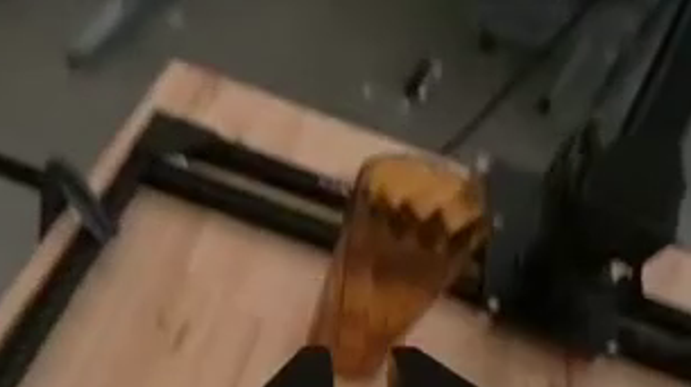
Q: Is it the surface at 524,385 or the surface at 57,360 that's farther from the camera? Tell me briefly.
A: The surface at 524,385 is further away.
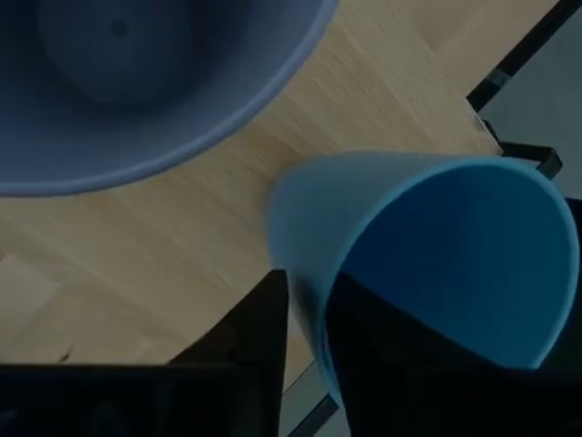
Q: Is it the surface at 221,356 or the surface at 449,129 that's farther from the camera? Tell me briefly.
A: The surface at 449,129 is further away.
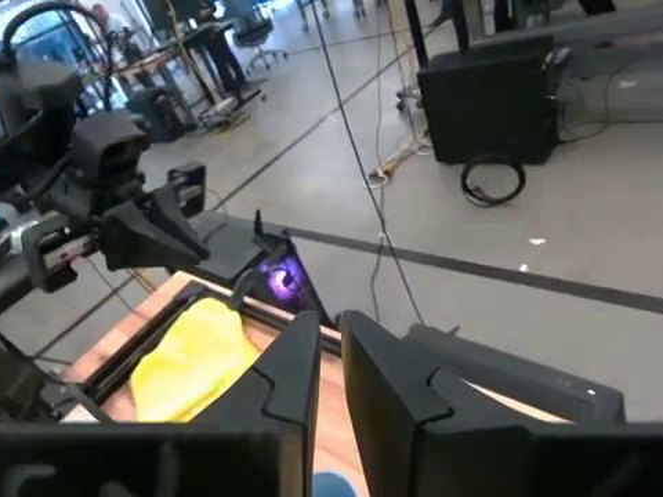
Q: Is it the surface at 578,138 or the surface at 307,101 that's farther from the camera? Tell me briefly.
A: The surface at 307,101 is further away.
